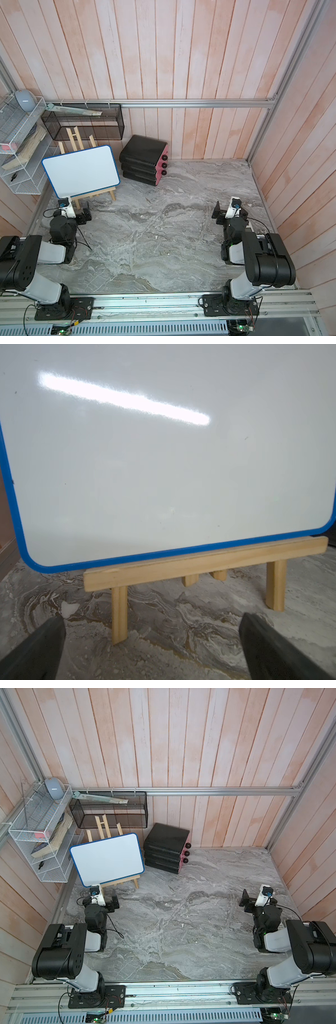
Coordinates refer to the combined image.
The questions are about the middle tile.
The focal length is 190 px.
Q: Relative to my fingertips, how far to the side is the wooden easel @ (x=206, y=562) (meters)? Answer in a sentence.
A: Lining my fingers up with the wooden easel @ (x=206, y=562) takes a sideways move of 0.04 meters to the right.
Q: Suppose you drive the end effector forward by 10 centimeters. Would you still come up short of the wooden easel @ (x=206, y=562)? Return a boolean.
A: false
